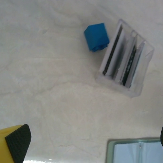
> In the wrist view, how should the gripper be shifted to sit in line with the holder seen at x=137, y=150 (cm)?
right by 9.3, down by 19.0
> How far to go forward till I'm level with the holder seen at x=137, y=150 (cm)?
12.5
